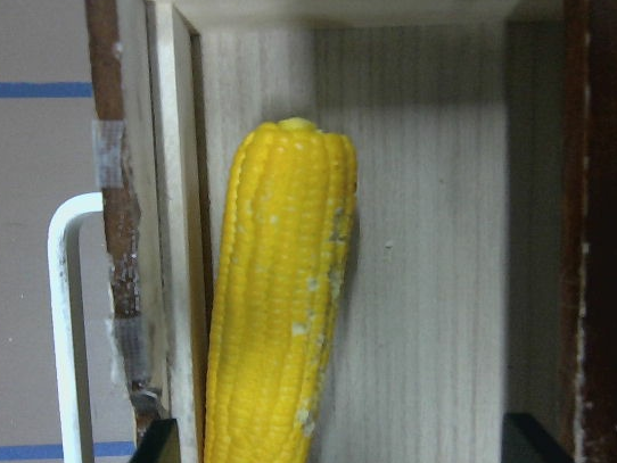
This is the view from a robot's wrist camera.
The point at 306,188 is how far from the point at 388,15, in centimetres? 8.7 centimetres
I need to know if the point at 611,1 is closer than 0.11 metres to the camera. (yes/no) No
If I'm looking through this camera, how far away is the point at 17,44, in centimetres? 36.6 centimetres
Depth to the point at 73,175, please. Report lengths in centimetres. 37.5 centimetres
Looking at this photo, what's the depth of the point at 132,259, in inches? 6.7 inches
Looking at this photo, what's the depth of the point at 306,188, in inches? 7.4 inches
